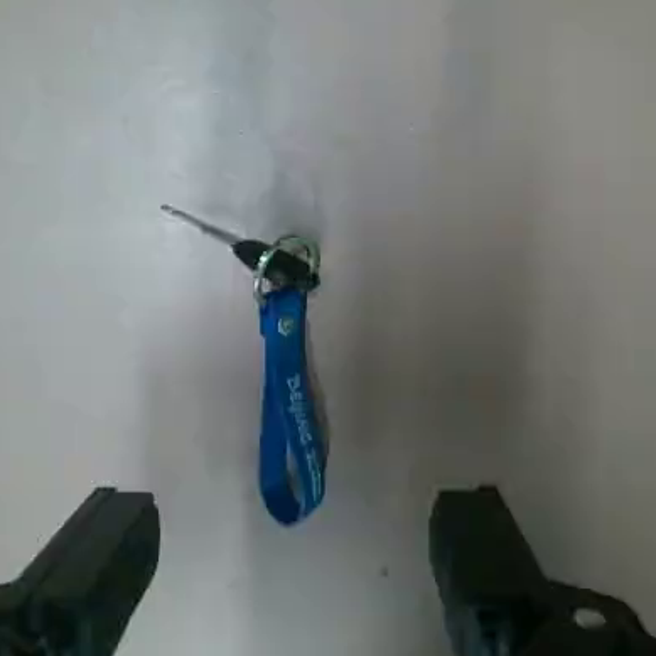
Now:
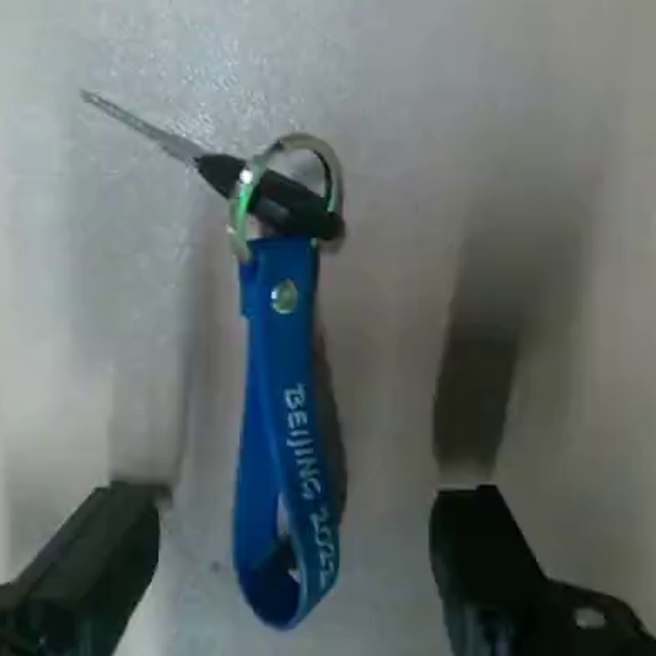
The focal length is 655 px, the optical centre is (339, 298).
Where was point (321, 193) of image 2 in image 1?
[306, 262]
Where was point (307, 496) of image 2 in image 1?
[303, 443]
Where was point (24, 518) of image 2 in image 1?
[127, 467]
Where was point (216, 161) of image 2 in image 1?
[242, 243]
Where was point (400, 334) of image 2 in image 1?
[359, 344]
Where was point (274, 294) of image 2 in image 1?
[279, 323]
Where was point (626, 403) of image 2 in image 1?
[507, 384]
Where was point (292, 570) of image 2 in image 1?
[295, 492]
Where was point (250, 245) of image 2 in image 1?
[264, 296]
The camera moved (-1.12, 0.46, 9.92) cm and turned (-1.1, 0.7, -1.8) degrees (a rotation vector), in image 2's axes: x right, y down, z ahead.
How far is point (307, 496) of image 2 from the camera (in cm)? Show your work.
Same point in image 1: (303, 443)
Lens distortion: small
Without the rotation = (303, 443) rotated by (1.1, -0.7, 1.8) degrees = (291, 429)
Parallax in y = 429 - 496 = -67 px
Pixels from centre = 429 - 298 = 131 px
Depth = (focal length × move down - pixels from centre × move ahead) / parallax = (655 × 0.46 - 131 × 9.92) / (-67) = (301.3 - 1299.52) / (-67) = -998.22 / (-67) = 14.9 cm
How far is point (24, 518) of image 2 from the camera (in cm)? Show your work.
Same point in image 1: (127, 467)
Lens distortion: small
Without the rotation = (127, 467) rotated by (1.1, -0.7, 1.8) degrees = (114, 447)
Parallax in x = 114 - 24 = 90 px
Pixels from centre = 114 - 339 = -225 px
Depth = (focal length × move right - pixels from centre × move ahead) / parallax = (655 × (-1.12) - (-225) × 9.92) / 90 = (-733.6 - (-2232)) / 90 = 1498.4 / 90 = 16.6 cm
